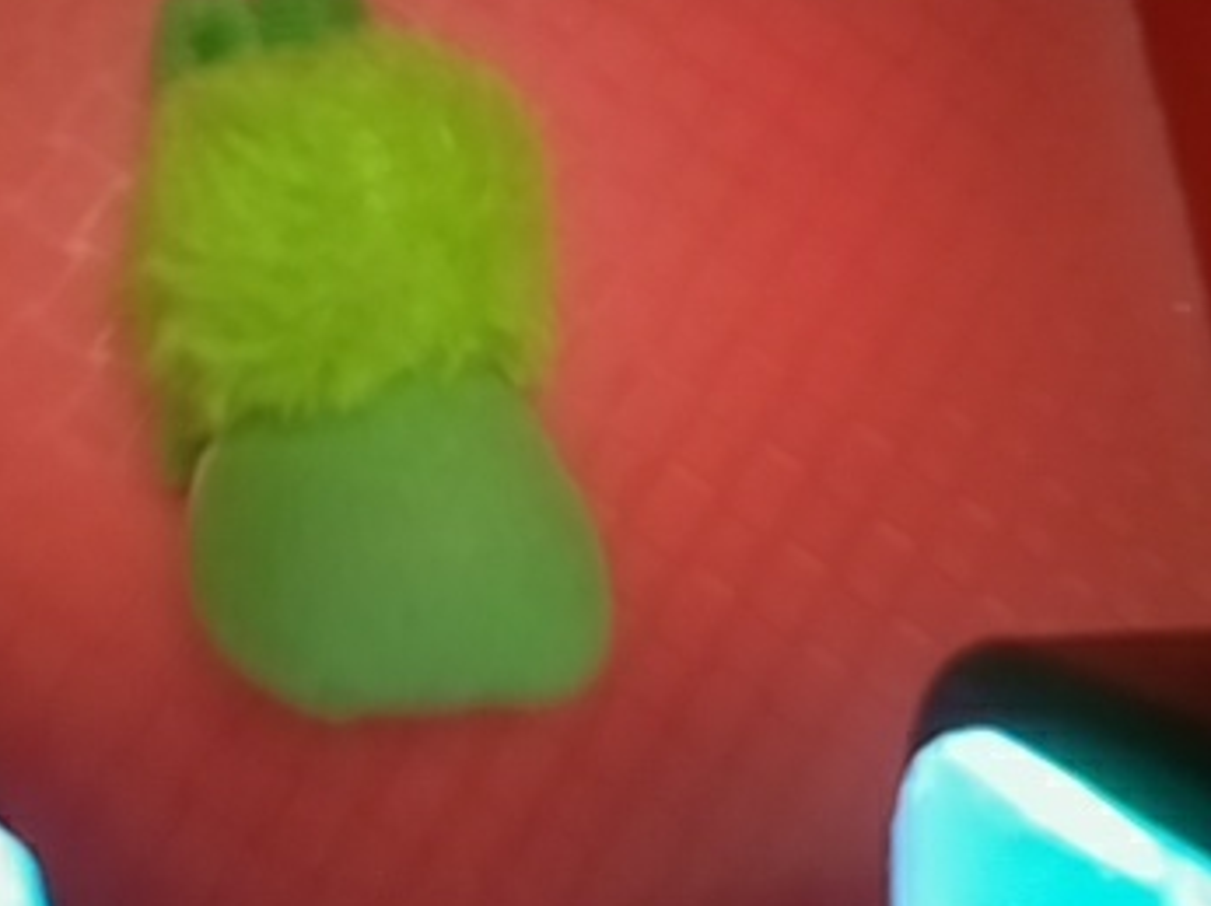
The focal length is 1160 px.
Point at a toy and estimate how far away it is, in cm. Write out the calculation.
Position in the image: (344, 190)
Endpoints: (145, 364), (550, 303)
Size in pixels = sqrt((550 - 145)^2 + (364 - 303)^2) = 410 px
Actual size ≈ 3.5 cm
Distance = focal length * actual size / size in pixels = 1160 * 3.5 / 410 = 9.9 cm
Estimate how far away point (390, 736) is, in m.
0.121
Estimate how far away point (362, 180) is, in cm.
9.2
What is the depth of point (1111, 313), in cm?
14.2
